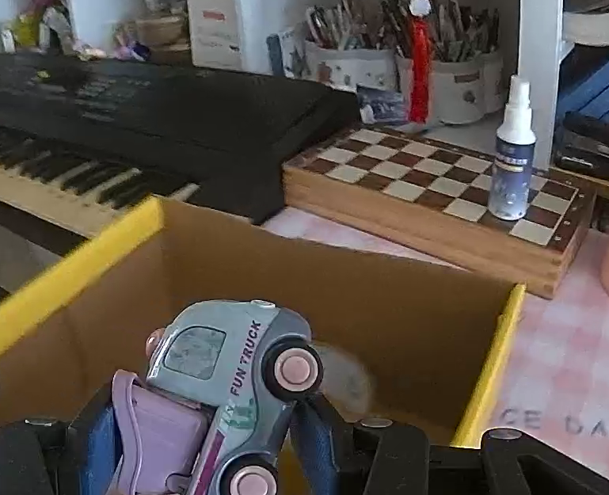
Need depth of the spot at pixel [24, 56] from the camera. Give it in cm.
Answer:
Maybe 100.8 centimeters.
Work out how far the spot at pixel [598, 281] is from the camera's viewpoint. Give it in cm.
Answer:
48.3 centimeters, roughly.
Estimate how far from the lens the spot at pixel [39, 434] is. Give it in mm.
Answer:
87 millimeters or so.
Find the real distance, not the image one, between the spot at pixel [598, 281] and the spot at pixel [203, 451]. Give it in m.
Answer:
Roughly 0.464 meters in a straight line.
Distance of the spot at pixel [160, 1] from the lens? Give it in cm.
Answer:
I'd estimate 102.9 centimeters.
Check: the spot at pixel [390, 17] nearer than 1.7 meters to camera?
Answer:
yep
